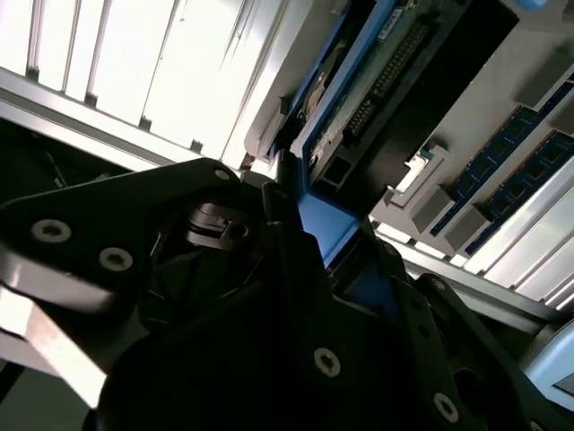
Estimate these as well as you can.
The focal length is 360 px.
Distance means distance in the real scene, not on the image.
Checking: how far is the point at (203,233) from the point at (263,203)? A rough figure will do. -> around 2 centimeters
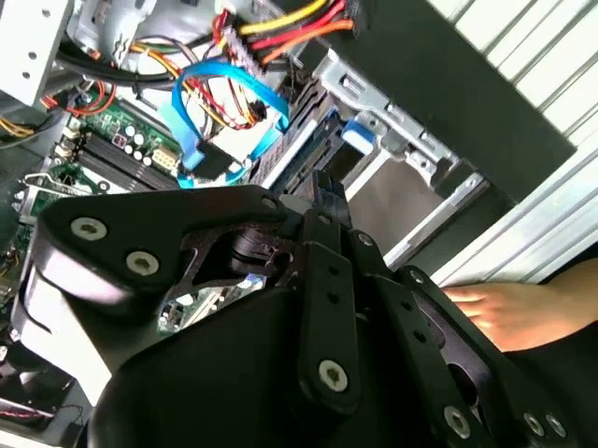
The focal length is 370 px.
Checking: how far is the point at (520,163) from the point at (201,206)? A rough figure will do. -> around 16 centimeters
